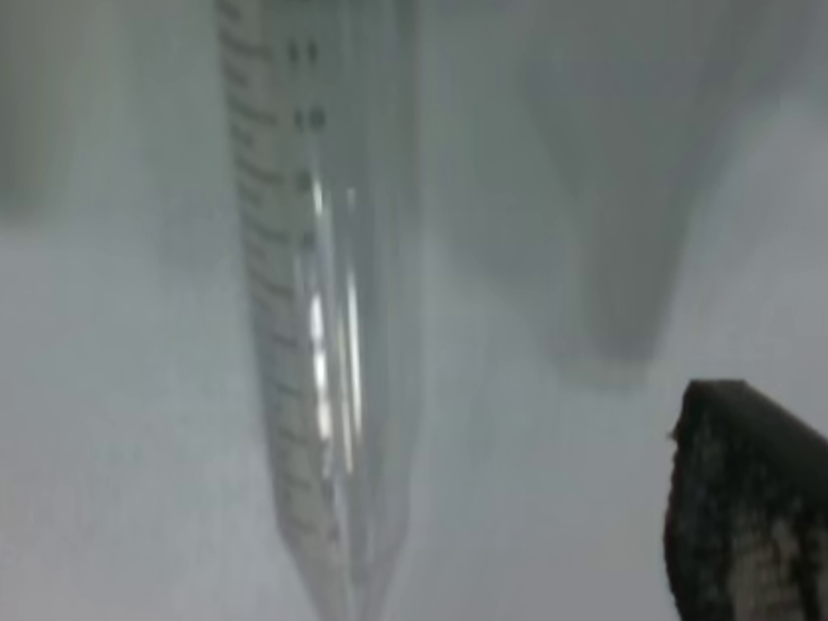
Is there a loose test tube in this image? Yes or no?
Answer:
Yes
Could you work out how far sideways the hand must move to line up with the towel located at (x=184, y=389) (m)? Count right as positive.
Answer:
Not found
